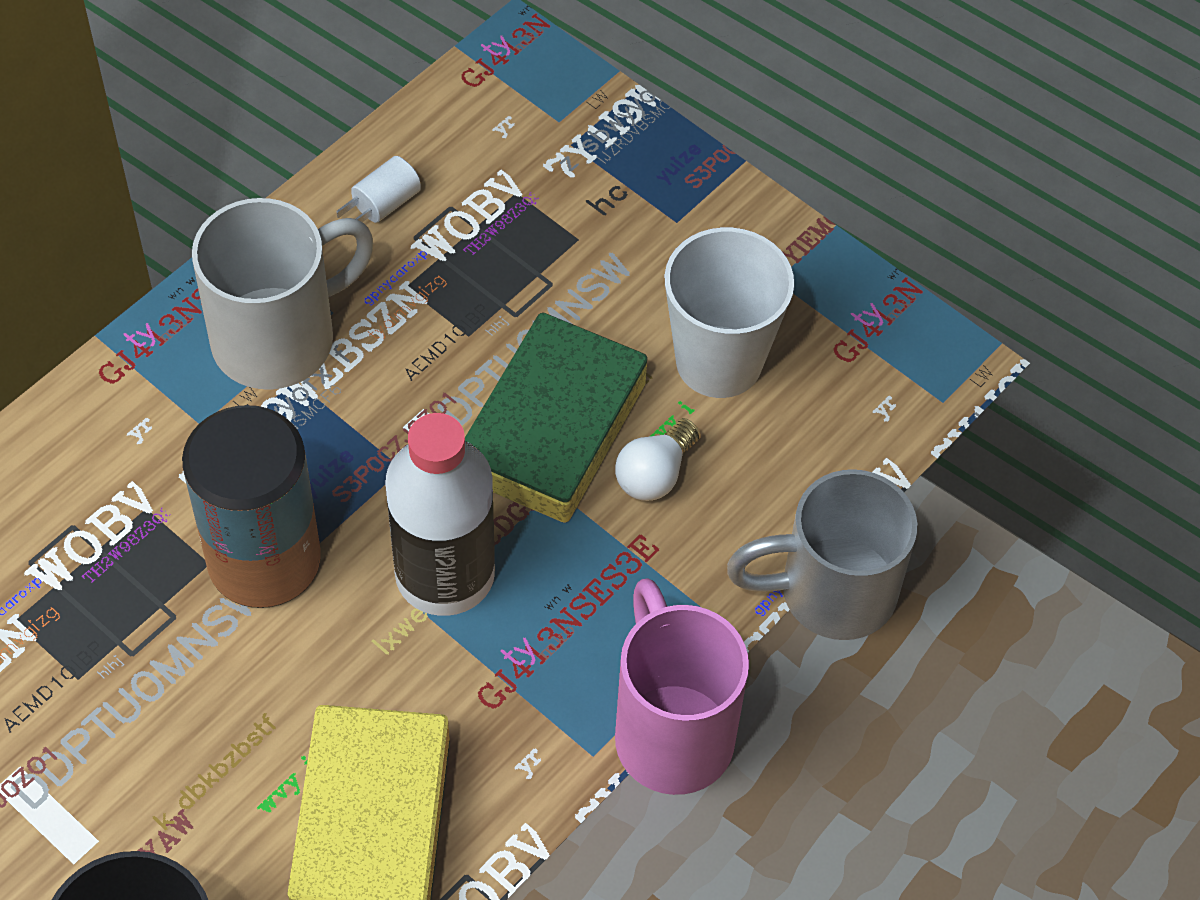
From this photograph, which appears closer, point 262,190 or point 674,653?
point 674,653

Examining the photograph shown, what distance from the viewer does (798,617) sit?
4.483 ft

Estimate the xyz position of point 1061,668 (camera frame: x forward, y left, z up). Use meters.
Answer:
(1.359, -0.265, -0.125)

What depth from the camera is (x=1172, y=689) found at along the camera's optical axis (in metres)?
1.354

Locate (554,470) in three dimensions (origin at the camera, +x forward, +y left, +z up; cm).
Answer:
(138.2, 2.7, -1.2)

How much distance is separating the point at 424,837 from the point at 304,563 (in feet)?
0.594

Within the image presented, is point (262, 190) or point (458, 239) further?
point (262, 190)

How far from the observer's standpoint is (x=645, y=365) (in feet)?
4.683

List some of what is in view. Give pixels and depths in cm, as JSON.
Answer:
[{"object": "mug", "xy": [845, 537], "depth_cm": 139.2}, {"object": "bottle", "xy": [441, 518], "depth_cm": 127.4}]

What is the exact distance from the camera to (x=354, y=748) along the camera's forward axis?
50.60 inches

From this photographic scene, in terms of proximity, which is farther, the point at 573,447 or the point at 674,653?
the point at 573,447

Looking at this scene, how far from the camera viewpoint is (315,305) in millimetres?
1399

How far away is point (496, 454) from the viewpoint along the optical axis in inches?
54.61

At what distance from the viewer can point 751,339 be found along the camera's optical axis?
4.524 ft

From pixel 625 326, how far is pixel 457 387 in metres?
0.113

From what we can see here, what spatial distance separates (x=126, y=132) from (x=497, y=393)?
1.073 metres

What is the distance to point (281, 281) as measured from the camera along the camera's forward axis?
4.822 ft

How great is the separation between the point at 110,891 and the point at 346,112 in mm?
1299
